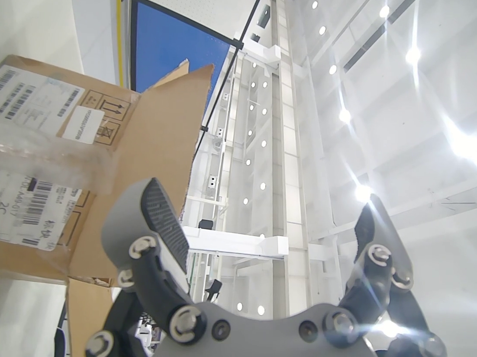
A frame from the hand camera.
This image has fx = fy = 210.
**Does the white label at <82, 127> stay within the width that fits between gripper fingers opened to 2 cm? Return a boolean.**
False

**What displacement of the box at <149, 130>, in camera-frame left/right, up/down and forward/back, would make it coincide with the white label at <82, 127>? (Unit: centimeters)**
Left 7.6 cm / up 0.4 cm / back 0.2 cm.

